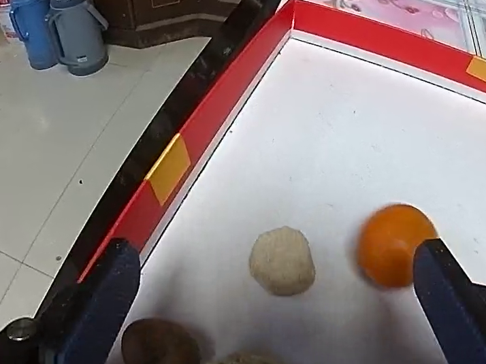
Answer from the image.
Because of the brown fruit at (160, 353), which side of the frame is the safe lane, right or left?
right

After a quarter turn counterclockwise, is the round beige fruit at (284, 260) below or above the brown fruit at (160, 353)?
above

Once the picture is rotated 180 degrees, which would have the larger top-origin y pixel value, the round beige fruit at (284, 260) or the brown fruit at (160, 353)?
the round beige fruit

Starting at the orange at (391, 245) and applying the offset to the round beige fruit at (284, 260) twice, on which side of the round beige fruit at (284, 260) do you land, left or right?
left

